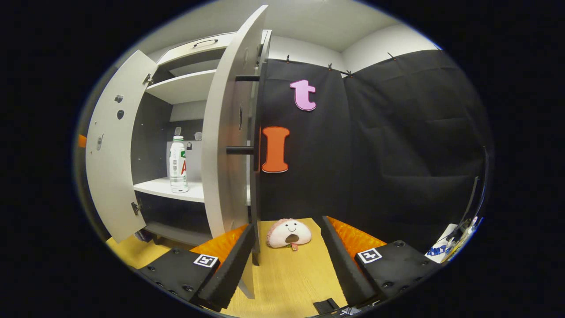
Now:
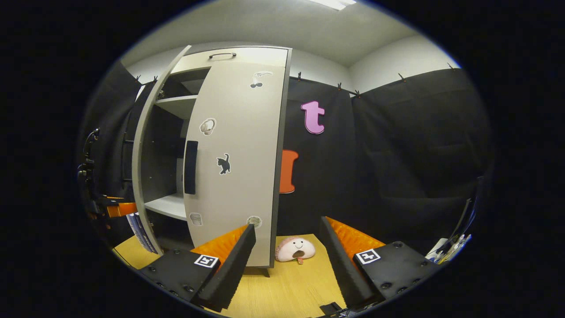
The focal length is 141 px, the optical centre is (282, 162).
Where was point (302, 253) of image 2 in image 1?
[296, 238]
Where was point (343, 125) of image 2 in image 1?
[336, 102]
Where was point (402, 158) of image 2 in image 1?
[400, 132]
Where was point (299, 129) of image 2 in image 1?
[288, 106]
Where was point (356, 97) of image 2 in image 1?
[349, 77]
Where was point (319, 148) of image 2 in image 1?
[312, 124]
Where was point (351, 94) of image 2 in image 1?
[343, 74]
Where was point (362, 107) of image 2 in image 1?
[355, 86]
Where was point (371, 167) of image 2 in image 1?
[368, 143]
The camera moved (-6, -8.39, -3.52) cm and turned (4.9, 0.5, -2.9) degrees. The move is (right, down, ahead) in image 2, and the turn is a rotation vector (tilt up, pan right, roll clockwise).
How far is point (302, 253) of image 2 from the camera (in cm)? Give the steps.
In image 1: (296, 238)
Lens distortion: too large to triangulate
Estimated depth ≈ 58.2 cm
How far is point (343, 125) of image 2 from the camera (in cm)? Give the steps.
In image 1: (336, 102)
Lens distortion: too large to triangulate
Estimated depth ≈ 103.7 cm
